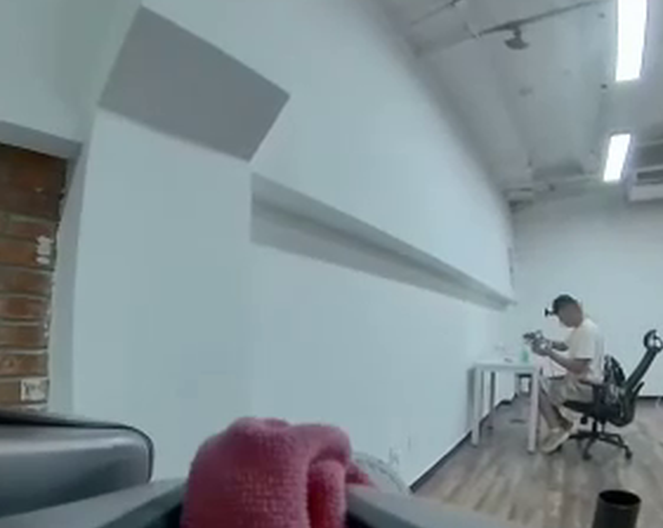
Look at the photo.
[request] For the log: distance between pixel (x=234, y=298) and pixel (x=74, y=192), in m? Just the number.
[reply] 0.416
[request] Distance of pixel (x=581, y=338) from the lens, in m? Just the number.
[reply] 2.610
[request] Is the separation between pixel (x=513, y=161) and the camera under 3 meters? Return a boolean.
[reply] False
[request] Pixel (x=234, y=298): less than 0.56 meters from camera? Return a boolean.
[reply] False
[request] How far away from the viewer does pixel (x=38, y=137) sit, in m? Just the number.
[reply] 0.542
[request] Which is more close to camera, pixel (x=284, y=41) or pixel (x=74, y=192)?
[reply] pixel (x=74, y=192)
